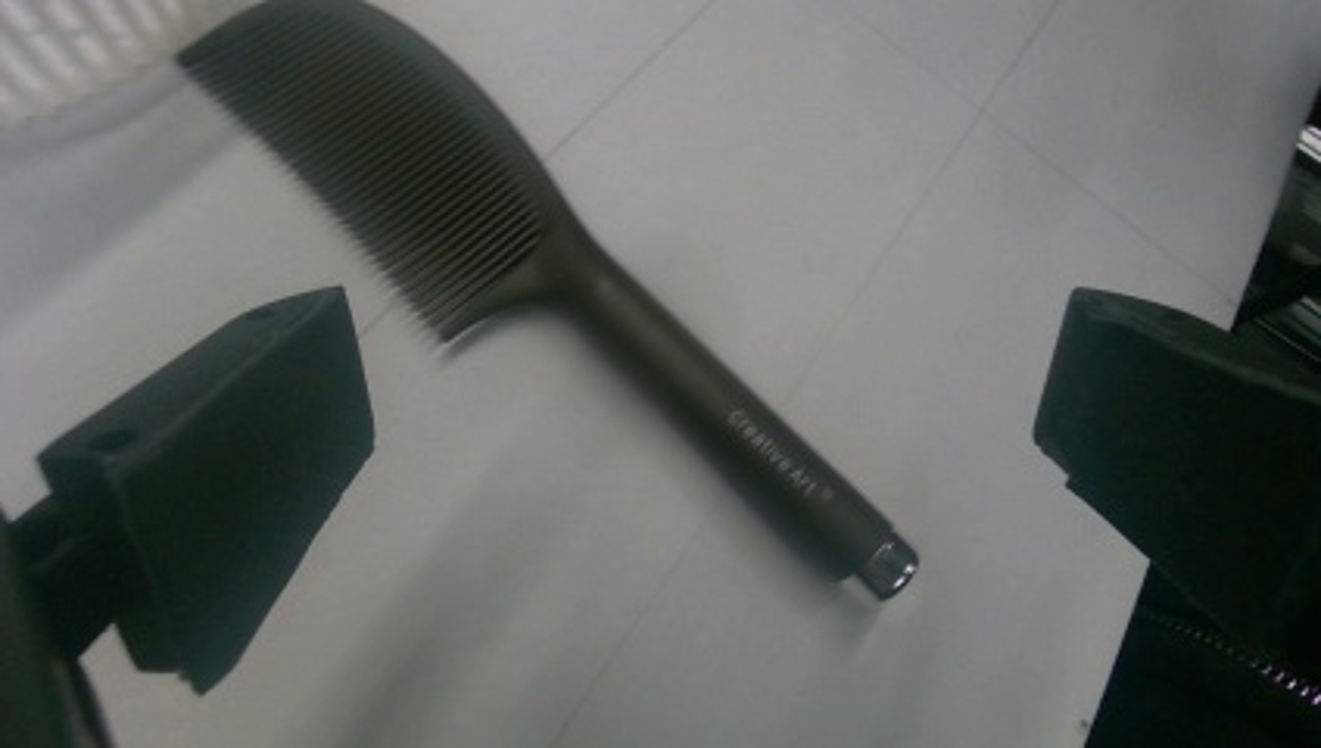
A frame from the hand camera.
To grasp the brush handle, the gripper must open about 0.017 m.
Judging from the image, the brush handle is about 0.105 m long.
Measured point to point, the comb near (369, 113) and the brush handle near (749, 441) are 0.127 m apart.
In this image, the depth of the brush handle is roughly 0.154 m.
